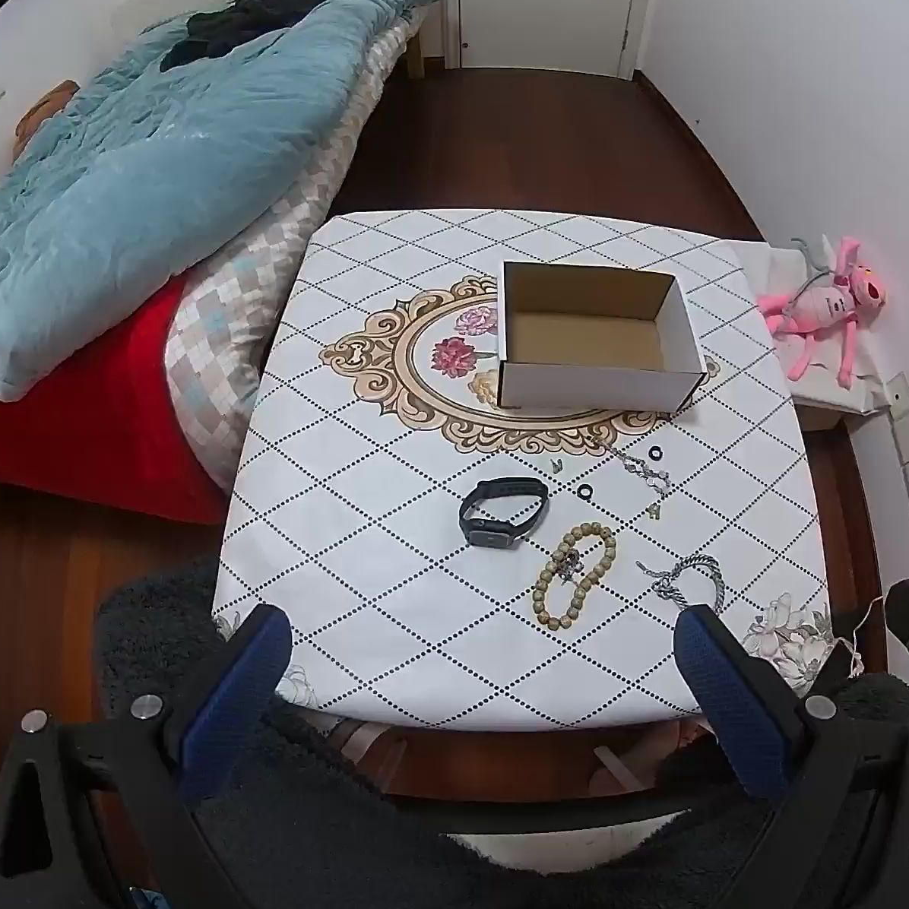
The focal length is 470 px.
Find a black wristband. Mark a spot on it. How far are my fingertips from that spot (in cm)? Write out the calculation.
Where the fingertips would meet: at (478, 593), depth ≈ 13.1 cm
Black wristband: at (486, 533), depth ≈ 35.5 cm
Forward = object depth − fingertip depth = 35.5 − 13.1 = 22.4 cm
Right of the fingertips ≈ 0.5 cm
Down from the fingertips ≈ 1.2 cm
Distance = √(forward² + right² + down²) = √(22.4² + 0.5² + 1.2²) = 22.4 cm
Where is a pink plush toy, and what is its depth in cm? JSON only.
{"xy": [853, 292], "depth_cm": 66.5}
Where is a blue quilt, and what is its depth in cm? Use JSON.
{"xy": [156, 166], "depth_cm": 35.7}
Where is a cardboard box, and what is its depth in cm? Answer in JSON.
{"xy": [587, 337], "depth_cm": 45.1}
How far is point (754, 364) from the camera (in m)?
0.45
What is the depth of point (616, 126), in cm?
141.8
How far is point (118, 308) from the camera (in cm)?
36.5
